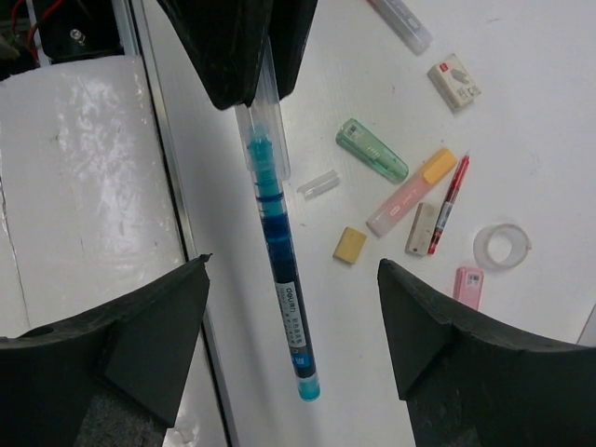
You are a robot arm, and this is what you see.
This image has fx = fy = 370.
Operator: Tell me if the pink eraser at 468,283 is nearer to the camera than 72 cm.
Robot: Yep
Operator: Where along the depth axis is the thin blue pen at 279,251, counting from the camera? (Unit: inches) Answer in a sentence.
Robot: The distance between the lens and the thin blue pen at 279,251 is 5.0 in.
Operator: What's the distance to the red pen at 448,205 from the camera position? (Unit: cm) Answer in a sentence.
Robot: The red pen at 448,205 appears at a camera distance of 38.6 cm.
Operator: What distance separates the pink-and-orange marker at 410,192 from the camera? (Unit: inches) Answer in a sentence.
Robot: The pink-and-orange marker at 410,192 has a depth from the camera of 14.8 in.
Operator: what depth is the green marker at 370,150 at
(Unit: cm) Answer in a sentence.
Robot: The distance from the camera to the green marker at 370,150 is 37.3 cm.
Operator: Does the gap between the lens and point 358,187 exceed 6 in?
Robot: Yep
